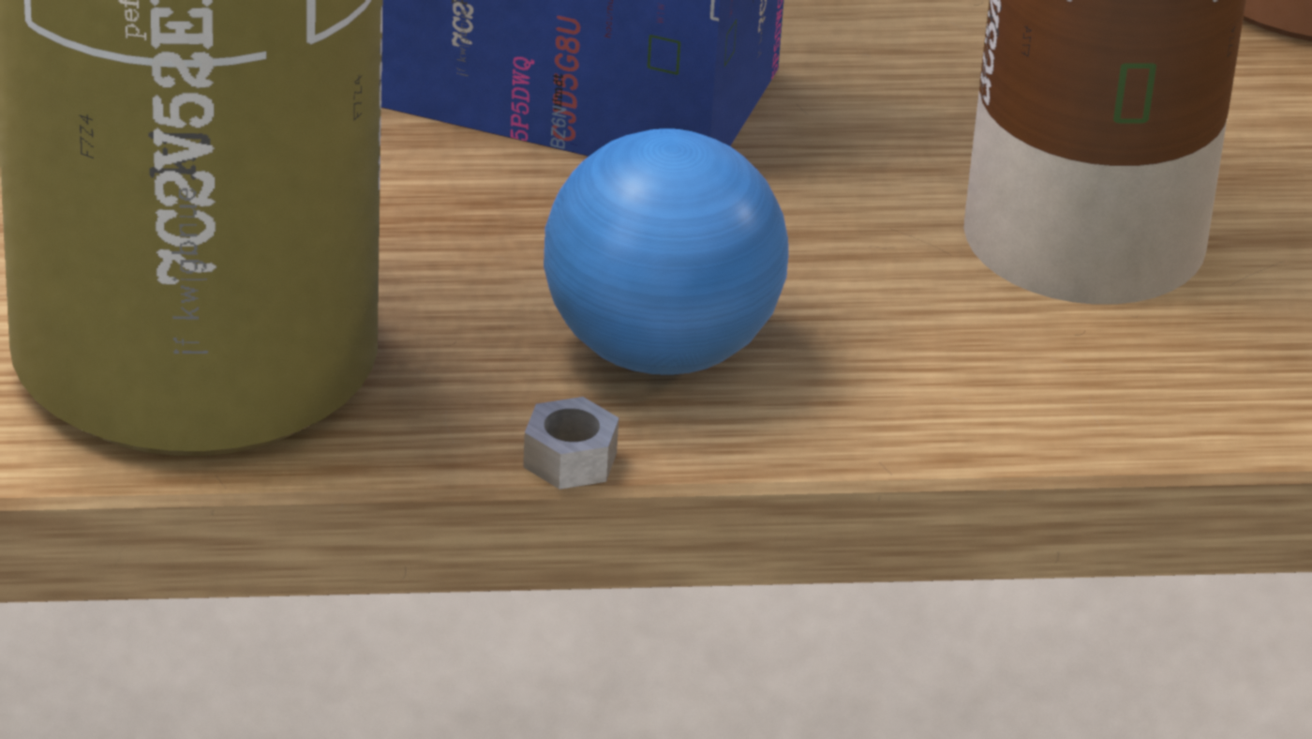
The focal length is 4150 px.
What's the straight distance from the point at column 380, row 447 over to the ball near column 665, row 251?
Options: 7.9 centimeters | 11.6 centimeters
7.9 centimeters
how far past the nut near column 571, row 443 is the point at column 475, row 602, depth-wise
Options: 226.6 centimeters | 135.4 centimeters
135.4 centimeters
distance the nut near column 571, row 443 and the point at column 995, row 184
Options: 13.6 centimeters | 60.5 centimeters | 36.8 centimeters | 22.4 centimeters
13.6 centimeters
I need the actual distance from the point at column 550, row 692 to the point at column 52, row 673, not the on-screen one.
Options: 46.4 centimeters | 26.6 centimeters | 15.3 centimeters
26.6 centimeters
